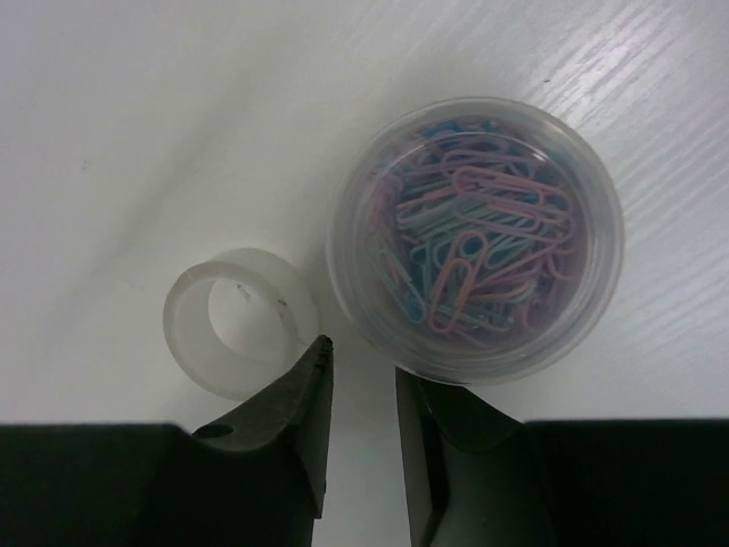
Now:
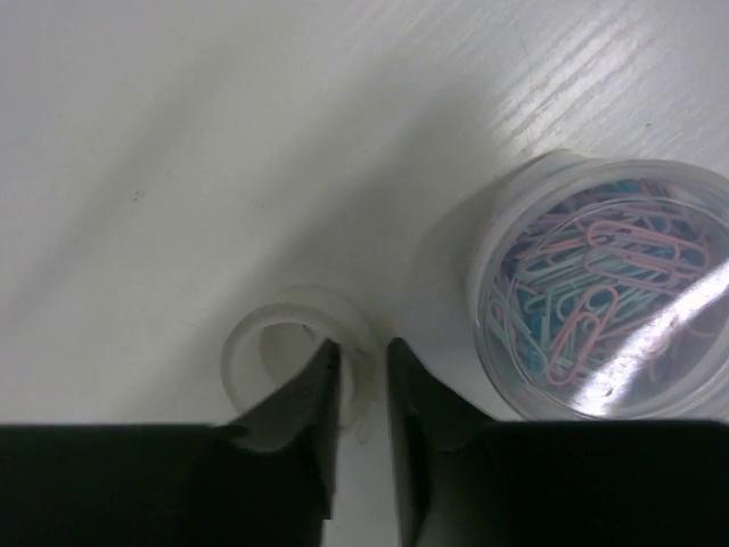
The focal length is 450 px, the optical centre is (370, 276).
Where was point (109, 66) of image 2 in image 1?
[54, 43]
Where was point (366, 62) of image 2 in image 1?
[278, 30]
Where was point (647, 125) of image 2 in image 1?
[546, 82]
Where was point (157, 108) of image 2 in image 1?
[98, 82]
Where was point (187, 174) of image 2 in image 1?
[127, 144]
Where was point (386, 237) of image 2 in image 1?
[306, 200]
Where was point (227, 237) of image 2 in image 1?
[165, 203]
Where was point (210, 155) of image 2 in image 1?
[145, 125]
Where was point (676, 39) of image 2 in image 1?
out of view
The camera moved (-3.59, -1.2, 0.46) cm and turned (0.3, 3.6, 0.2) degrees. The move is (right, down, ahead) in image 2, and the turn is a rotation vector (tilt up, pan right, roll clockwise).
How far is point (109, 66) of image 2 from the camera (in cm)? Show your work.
Same point in image 1: (54, 43)
Lens distortion: small
Without the rotation = (54, 43) rotated by (-0.3, -3.6, -0.2) degrees = (10, 36)
Parallax in x = 10 - 109 = -99 px
Pixels from centre = 10 - 370 = -360 px
Depth = (focal length × move right - pixels from centre × move ahead) / parallax = (450 × (-3.59) - (-360) × 0.46) / (-99) = (-1615.5 - (-165.6)) / (-99) = -1449.9 / (-99) = 14.6 cm
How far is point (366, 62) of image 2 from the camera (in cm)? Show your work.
Same point in image 1: (278, 30)
Lens distortion: small
Without the rotation = (278, 30) rotated by (-0.3, -3.6, -0.2) degrees = (248, 30)
Parallax in x = 248 - 366 = -118 px
Pixels from centre = 248 - 370 = -122 px
Depth = (focal length × move right - pixels from centre × move ahead) / parallax = (450 × (-3.59) - (-122) × 0.46) / (-118) = (-1615.5 - (-56.12)) / (-118) = -1559.38 / (-118) = 13.2 cm
